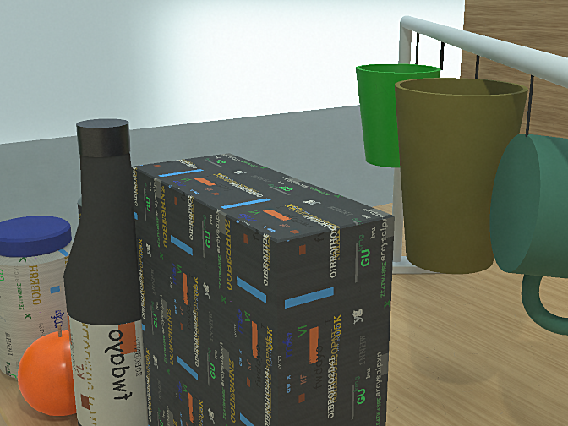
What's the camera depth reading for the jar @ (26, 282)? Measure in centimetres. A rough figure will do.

58 cm.

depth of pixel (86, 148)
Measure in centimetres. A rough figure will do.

44 cm.

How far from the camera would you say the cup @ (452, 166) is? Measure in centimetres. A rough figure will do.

44 cm.

